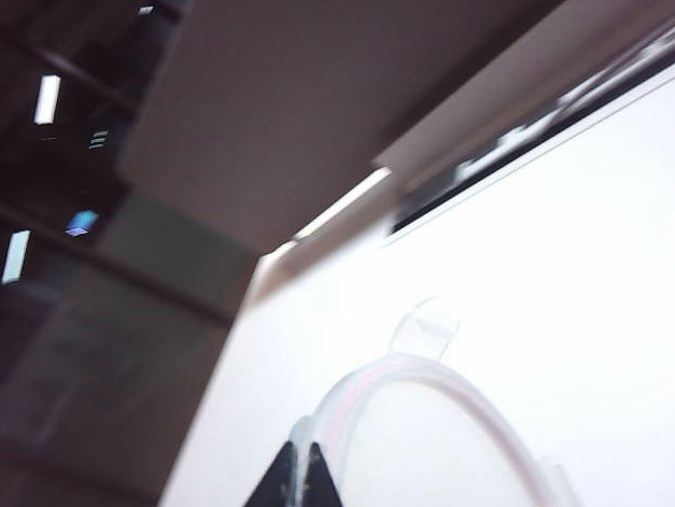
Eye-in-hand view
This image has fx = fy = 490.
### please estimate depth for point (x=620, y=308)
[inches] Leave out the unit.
12.0

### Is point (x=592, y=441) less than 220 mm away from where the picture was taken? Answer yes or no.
No

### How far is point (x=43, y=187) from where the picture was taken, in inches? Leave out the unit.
113.5

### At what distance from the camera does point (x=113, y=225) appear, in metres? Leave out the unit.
2.962

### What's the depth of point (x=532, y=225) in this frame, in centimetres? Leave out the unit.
41.1

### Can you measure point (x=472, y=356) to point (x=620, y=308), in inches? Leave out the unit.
4.8

